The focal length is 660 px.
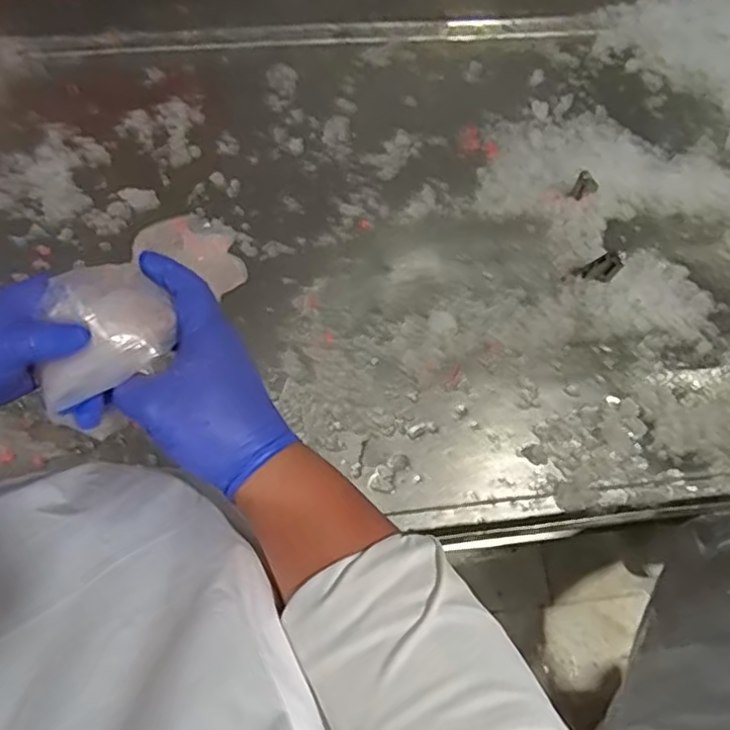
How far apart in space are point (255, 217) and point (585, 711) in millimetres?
1151

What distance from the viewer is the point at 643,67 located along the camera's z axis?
95.9cm

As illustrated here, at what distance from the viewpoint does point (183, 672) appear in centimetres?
26.1

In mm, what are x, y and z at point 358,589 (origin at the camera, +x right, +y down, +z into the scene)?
(-3, 112, 331)

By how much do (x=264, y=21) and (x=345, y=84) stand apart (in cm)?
14.4

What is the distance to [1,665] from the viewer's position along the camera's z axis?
0.24 metres

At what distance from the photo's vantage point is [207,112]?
0.88 meters

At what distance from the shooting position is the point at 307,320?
2.590 feet

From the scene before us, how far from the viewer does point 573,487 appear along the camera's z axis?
737 mm

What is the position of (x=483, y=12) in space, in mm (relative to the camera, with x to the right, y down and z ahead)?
(171, -508, 957)

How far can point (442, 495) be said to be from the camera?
73.4cm

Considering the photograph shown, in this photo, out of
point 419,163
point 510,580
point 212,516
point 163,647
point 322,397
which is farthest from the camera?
point 510,580

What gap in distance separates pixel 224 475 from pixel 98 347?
0.11 m

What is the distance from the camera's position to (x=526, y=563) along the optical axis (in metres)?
1.38

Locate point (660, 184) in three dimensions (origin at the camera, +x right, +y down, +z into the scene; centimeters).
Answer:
(39.1, -23.9, 87.9)

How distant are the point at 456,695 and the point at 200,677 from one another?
11.7 cm

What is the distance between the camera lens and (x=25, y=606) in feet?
0.89

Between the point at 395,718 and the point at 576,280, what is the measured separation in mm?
638

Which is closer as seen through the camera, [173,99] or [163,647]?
[163,647]

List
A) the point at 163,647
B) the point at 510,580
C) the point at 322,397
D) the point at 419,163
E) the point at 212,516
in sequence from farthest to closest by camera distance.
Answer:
the point at 510,580, the point at 419,163, the point at 322,397, the point at 212,516, the point at 163,647

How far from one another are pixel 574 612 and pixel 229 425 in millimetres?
1251

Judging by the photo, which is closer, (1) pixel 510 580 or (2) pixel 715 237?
(2) pixel 715 237

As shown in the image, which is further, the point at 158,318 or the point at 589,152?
the point at 589,152
